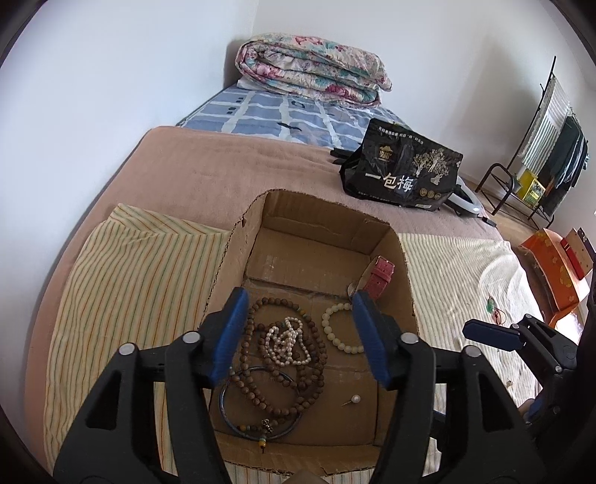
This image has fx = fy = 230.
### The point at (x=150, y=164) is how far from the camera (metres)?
Roughly 0.338 metres from the viewpoint.

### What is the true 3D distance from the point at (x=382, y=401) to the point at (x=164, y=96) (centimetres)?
My estimate is 68.8 centimetres.

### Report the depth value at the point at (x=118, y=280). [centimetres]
19.1 centimetres, roughly.

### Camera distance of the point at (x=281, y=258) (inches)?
10.4 inches, roughly.

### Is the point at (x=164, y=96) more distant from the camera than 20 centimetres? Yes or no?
Yes.

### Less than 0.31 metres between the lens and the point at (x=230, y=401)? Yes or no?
Yes.

